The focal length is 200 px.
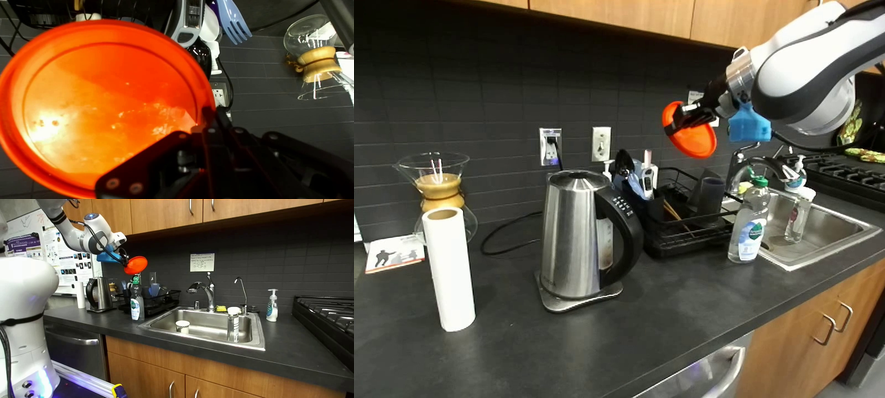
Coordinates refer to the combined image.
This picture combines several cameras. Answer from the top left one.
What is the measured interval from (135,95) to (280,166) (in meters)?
0.111

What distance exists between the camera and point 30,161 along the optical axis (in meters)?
0.160

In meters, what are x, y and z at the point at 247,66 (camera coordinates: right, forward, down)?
(0.195, 0.566, -0.093)

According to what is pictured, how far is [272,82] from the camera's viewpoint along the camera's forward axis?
570 millimetres

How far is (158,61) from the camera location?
15.5 centimetres

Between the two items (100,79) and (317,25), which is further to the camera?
(317,25)

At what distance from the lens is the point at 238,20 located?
0.759 feet

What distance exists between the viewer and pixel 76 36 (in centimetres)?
13.7

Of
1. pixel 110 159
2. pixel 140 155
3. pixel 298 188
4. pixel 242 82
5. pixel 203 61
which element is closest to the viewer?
pixel 298 188

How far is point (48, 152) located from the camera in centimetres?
16.1

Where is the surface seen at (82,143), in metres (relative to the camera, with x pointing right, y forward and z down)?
(-0.077, 0.164, 0.035)

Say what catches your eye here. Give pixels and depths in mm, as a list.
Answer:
- plate (110, 99): 159 mm
- rack (124, 9): 384 mm

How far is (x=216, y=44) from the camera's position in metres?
0.325

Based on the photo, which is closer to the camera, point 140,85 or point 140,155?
point 140,155

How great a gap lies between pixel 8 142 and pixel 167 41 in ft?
0.460

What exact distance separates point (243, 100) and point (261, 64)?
0.421 ft

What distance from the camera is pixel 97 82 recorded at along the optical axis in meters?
0.154

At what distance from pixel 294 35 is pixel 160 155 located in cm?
64.5
